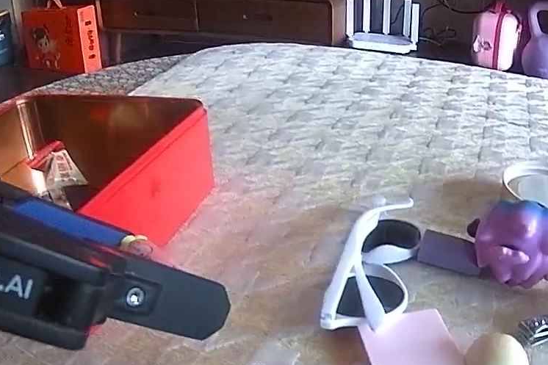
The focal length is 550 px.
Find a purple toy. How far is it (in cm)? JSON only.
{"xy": [523, 239], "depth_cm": 26.6}
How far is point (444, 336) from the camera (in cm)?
24.9
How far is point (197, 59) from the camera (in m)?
0.621
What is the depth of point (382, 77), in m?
0.583
